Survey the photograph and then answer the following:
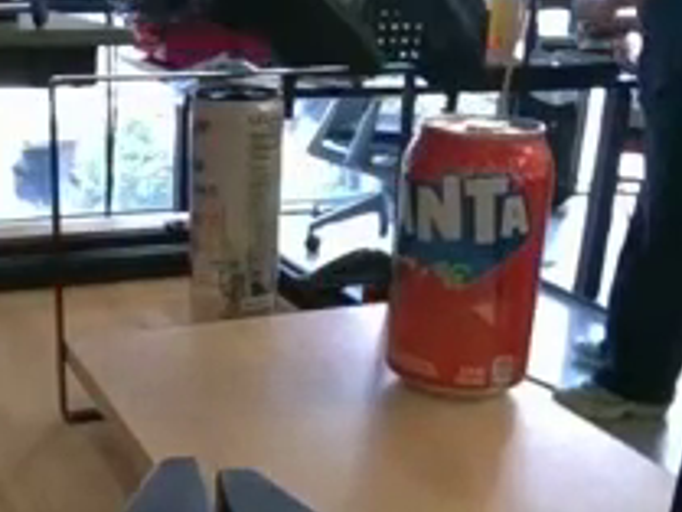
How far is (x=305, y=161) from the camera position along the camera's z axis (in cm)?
393.5

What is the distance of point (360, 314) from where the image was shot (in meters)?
0.612

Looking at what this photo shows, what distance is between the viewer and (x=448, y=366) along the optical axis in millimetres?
504

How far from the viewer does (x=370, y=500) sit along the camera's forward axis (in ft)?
1.353

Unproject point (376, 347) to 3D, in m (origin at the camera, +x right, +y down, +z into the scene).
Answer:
(0.016, 0.048, 0.564)

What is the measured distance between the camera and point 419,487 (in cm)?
42.5

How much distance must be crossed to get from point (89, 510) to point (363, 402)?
0.135 m

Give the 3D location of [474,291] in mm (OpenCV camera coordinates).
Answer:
(57, 17, 494)

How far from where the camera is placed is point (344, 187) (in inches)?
157.11

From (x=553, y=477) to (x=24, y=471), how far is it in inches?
9.47

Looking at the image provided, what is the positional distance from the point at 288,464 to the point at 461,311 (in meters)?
0.115

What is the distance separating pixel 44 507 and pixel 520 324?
0.762ft

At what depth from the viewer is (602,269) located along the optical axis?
3.734 metres

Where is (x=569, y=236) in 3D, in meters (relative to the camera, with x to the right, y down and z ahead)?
(0.765, -0.058, 3.918)

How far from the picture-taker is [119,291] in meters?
0.761

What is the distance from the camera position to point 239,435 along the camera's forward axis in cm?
45.3
